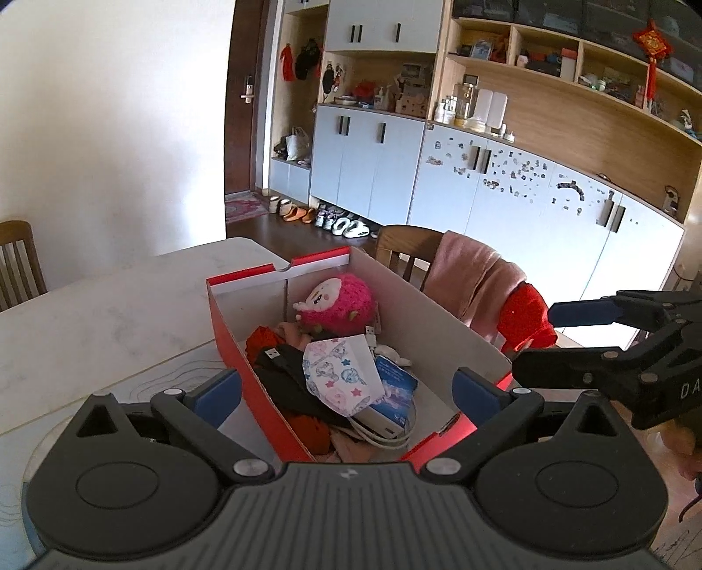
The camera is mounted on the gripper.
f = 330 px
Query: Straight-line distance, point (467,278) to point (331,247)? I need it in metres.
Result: 1.787 m.
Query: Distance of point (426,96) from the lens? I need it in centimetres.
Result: 190.8 cm.
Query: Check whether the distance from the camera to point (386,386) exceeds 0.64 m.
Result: No.
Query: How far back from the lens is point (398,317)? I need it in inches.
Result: 16.5 in.
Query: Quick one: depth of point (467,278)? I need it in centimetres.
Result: 70.1 cm.
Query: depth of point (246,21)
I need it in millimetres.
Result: 2170 mm.
